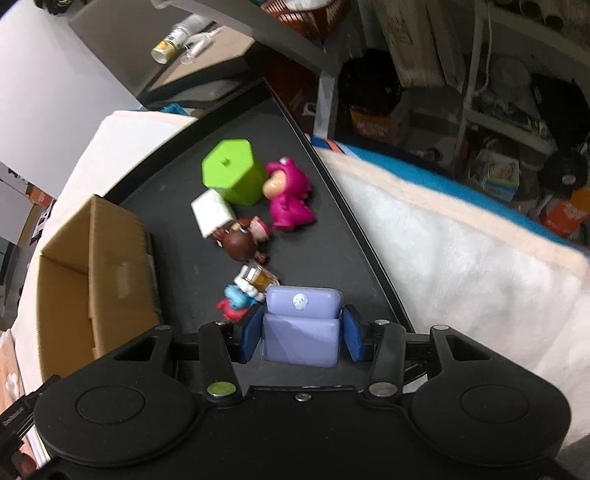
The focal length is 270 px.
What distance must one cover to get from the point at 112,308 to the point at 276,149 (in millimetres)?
240

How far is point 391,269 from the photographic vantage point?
0.220 m

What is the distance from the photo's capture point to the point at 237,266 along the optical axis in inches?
10.52

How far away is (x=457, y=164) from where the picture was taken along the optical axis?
0.646 m

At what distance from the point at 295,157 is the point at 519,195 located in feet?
1.614

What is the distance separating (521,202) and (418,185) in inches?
16.05

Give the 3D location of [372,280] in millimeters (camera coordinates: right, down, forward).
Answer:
(59, 32, 227)

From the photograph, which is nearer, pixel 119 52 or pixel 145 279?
pixel 145 279

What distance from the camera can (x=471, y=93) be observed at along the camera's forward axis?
0.424 m

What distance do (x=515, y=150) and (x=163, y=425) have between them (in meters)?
0.821

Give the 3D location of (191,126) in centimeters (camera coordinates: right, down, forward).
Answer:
(-14.8, -15.6, 32.1)

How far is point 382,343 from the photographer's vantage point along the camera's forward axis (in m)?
0.081

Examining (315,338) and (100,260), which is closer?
(315,338)

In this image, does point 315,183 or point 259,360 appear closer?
point 259,360

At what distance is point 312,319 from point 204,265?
18.5 centimetres

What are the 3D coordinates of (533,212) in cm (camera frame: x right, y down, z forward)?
(49.7, -6.8, 43.4)

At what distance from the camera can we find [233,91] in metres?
0.450

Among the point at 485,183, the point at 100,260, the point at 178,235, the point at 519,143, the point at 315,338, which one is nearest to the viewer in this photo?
the point at 315,338

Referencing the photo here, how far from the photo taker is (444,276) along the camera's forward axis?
202 millimetres

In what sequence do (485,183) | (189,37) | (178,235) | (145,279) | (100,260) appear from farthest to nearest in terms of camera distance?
1. (189,37)
2. (485,183)
3. (178,235)
4. (145,279)
5. (100,260)

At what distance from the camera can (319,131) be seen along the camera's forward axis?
2.127 ft

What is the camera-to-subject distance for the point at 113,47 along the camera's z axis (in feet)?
1.668

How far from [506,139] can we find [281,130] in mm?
639
